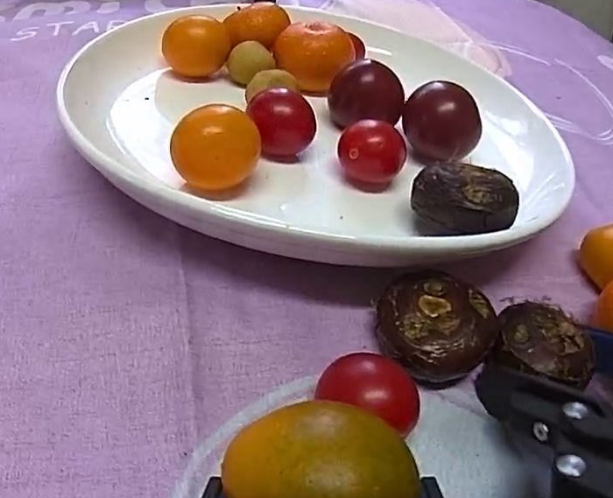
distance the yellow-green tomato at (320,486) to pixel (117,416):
0.082 metres
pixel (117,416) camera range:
0.148 metres
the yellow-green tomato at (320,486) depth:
0.091 metres
